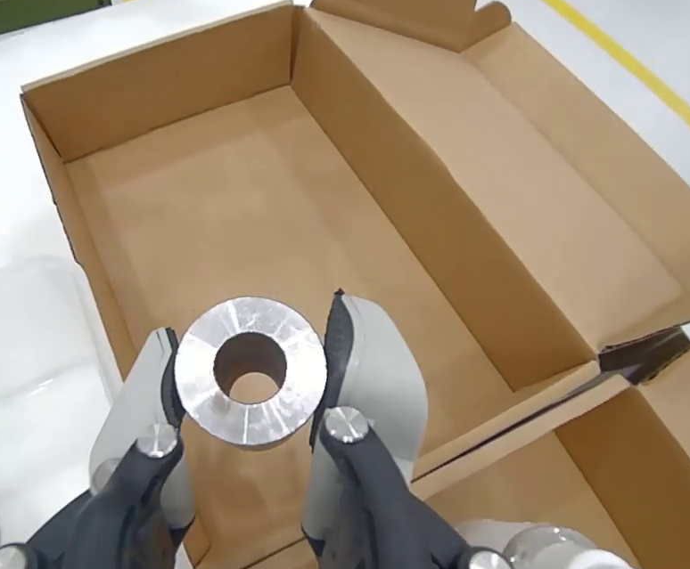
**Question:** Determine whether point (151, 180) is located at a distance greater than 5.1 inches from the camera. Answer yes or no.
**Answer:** yes

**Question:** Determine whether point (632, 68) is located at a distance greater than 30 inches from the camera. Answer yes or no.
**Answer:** yes

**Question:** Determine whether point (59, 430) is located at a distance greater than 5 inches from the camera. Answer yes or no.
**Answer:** yes

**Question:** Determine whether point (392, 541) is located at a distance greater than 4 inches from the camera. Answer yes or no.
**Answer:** no

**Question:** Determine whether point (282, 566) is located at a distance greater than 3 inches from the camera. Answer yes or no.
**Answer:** yes

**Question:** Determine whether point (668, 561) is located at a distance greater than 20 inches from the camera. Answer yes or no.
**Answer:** no

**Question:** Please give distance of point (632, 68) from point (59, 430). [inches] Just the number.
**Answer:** 70.6

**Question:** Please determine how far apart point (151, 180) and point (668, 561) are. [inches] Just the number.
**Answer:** 15.5

